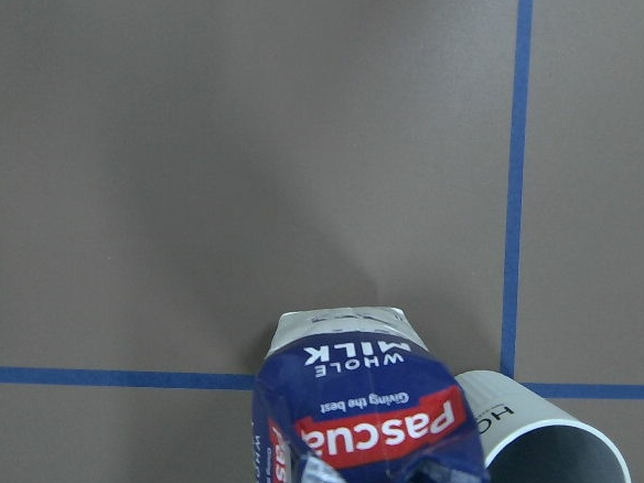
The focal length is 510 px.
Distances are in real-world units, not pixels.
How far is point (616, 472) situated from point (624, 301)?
0.138m

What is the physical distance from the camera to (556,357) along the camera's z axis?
34.4 cm

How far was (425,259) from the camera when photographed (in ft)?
1.093

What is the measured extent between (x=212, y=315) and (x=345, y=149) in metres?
0.134

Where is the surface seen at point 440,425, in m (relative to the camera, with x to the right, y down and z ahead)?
(0.041, 0.063, 0.177)

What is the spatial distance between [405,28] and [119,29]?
0.176 meters

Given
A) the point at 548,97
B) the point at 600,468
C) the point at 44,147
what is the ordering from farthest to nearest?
1. the point at 548,97
2. the point at 44,147
3. the point at 600,468

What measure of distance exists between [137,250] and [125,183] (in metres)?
0.042

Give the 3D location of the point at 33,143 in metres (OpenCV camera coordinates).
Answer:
(-0.173, -0.058, 0.309)

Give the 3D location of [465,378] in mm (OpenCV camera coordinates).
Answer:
(92, 88, 327)

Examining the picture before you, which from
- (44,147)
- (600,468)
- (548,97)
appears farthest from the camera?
(548,97)

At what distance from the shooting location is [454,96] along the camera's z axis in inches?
12.99

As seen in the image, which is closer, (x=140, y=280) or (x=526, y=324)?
(x=140, y=280)

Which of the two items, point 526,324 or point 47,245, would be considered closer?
point 47,245

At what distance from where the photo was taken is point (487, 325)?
1.112 feet

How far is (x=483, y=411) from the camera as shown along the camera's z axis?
0.905 feet

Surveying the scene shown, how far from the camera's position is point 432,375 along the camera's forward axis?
19.0 centimetres

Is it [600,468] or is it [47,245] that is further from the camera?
[47,245]

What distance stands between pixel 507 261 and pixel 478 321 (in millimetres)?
44

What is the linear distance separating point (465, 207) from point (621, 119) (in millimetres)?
124

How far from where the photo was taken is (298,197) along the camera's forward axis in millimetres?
324

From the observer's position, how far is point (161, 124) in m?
0.315

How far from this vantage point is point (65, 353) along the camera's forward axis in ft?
1.036
